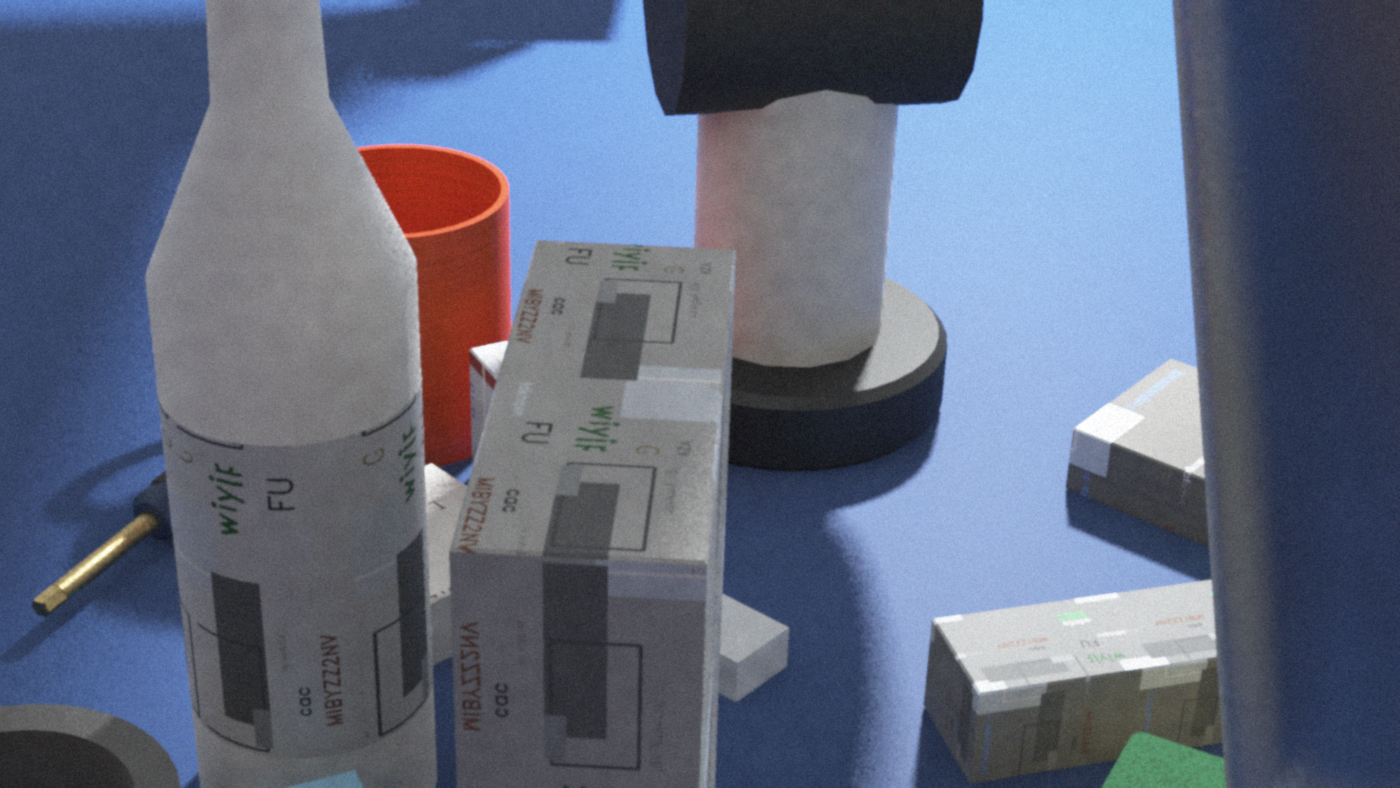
Check whether the spot at pixel [156, 492] lies at a greater depth than the spot at pixel [640, 185]. Answer yes or no.
=> no
The spot at pixel [918, 343] and the spot at pixel [891, 227]: how much farther off is the second one? Answer in inches. A rough figure will do. Number only.
=> 7
Could you estimate how far the spot at pixel [106, 372] is from the camera? Answer in inches. A rough figure will do. Number only.
=> 37
